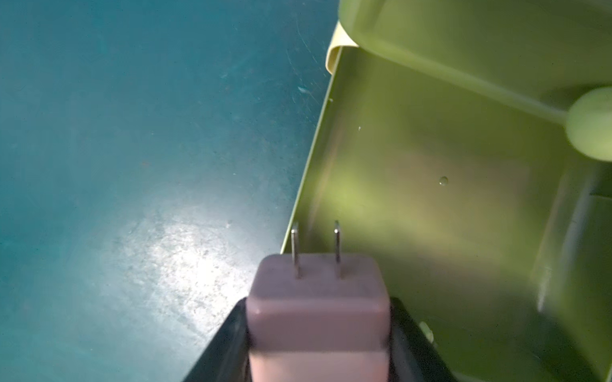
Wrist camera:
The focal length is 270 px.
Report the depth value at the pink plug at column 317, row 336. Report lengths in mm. 76mm.
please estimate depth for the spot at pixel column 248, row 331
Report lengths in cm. 8.2cm.
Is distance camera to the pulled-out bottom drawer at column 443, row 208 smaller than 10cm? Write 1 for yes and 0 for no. 0
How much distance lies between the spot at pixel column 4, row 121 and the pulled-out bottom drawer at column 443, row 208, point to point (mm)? 325mm.
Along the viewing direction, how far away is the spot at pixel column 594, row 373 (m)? 0.158m.
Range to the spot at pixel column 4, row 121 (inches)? 7.7in.
